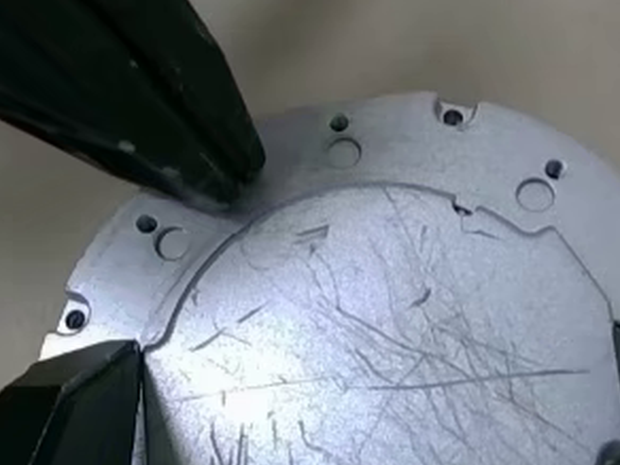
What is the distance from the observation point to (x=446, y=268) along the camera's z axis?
0.341 ft

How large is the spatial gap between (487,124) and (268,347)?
0.041 m

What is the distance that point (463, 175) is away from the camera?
10.9cm

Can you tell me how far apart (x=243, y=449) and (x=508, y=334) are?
0.035 meters

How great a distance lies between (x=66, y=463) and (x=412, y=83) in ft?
0.342

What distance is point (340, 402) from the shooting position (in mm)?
99

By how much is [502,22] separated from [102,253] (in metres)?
0.092

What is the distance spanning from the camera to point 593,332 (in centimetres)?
10.1

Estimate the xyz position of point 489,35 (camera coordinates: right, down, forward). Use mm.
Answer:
(34, -37, 160)

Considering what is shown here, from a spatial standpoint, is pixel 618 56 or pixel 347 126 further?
pixel 618 56

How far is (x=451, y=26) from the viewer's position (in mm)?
160

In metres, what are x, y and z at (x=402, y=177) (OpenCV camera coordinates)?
(0.012, -0.007, 0.109)

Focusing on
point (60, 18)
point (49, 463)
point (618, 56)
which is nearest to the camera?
point (49, 463)

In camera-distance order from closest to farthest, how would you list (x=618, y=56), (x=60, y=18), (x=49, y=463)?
(x=49, y=463) → (x=60, y=18) → (x=618, y=56)

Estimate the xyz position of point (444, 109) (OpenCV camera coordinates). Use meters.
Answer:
(0.018, -0.016, 0.113)

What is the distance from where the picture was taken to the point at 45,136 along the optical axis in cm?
9.8

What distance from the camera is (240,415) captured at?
0.099 metres

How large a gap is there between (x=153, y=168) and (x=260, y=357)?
2.6 cm

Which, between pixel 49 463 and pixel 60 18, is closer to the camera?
pixel 49 463

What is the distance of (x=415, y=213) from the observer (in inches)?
4.20

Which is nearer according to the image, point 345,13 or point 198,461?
point 198,461

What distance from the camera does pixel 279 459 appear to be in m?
0.097
